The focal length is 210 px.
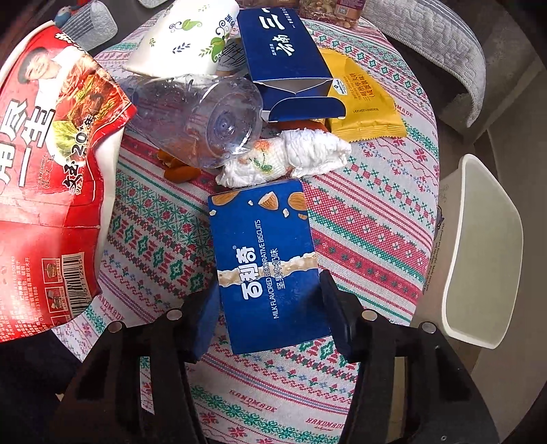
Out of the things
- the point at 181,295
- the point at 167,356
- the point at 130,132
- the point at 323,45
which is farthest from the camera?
the point at 323,45

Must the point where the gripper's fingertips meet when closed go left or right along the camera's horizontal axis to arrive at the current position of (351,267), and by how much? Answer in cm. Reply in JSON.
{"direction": "right", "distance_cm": 5.6}

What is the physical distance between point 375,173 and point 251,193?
10.8 cm

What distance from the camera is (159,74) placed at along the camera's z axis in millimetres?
94

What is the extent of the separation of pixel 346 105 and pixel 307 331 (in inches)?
7.11

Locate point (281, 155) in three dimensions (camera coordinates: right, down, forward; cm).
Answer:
(0.5, -4.1, 12.3)

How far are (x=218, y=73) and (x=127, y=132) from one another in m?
0.112

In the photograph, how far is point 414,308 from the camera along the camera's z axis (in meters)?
0.139

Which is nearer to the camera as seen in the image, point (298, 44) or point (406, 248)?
point (298, 44)

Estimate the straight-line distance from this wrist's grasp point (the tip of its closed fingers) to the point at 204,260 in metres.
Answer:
0.052

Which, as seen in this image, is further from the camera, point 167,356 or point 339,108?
point 339,108

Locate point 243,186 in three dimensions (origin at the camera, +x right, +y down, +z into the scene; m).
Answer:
(-0.019, -0.023, 0.129)

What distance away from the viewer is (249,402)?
4.74 inches

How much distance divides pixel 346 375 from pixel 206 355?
0.109 m

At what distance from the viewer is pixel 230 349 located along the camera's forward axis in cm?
13.0

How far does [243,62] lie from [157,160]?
11.7cm

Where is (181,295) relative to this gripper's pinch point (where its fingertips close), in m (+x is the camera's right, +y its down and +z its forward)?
(-0.068, 0.016, 0.008)

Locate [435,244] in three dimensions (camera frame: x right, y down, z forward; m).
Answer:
(0.186, 0.025, 0.189)

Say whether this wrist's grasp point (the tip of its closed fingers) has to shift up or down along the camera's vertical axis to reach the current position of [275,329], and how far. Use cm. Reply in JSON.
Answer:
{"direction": "down", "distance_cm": 2.0}

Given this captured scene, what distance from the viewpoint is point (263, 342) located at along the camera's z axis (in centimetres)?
10.1

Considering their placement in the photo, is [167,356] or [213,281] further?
[213,281]

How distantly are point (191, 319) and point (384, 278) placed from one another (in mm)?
136

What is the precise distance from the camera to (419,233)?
14.8 centimetres

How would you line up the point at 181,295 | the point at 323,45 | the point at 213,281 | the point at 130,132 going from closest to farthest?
the point at 213,281 → the point at 181,295 → the point at 130,132 → the point at 323,45

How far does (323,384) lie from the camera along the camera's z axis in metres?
0.124

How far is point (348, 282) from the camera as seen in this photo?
0.464 ft

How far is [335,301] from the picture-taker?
8.9 centimetres
